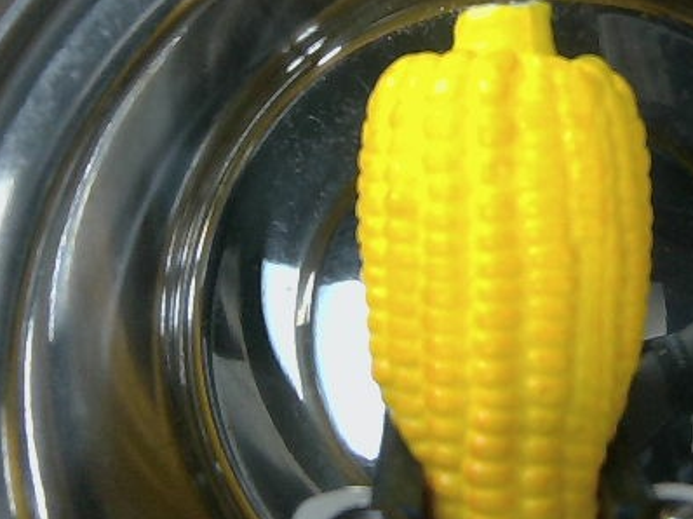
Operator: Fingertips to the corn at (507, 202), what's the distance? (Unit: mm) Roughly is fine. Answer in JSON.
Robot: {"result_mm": 58}
